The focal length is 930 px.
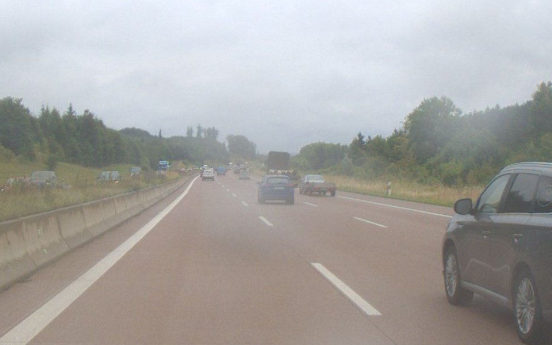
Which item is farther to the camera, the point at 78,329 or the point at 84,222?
the point at 84,222

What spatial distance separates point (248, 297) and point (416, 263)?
565cm

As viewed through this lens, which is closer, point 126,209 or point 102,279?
point 102,279

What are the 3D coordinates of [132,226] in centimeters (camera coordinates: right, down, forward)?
(-422, 149, 2710)

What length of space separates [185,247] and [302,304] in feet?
27.5

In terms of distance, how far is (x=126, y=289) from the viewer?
40.4 feet

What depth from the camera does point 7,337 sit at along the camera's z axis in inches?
340

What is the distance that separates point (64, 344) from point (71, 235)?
34.1 feet

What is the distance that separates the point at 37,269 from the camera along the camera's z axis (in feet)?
46.7

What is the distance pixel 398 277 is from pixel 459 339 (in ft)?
18.0

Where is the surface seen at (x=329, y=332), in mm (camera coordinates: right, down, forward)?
(520, 1495, 9189)

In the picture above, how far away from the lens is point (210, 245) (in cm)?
2033

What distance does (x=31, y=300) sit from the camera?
36.6 feet

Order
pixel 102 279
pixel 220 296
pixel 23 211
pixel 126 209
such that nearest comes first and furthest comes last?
pixel 220 296 < pixel 102 279 < pixel 23 211 < pixel 126 209

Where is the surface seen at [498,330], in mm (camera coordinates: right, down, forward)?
(2248, 1531, 9552)

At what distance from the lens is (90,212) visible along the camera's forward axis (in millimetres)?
22089

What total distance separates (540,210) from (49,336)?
4.90 m

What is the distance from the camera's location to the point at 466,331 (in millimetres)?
9263

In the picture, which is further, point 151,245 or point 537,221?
point 151,245

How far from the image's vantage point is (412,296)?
480 inches

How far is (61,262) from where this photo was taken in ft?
52.3

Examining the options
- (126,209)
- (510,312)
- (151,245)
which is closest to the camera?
(510,312)

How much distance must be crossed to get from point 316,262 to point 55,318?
7.44 metres
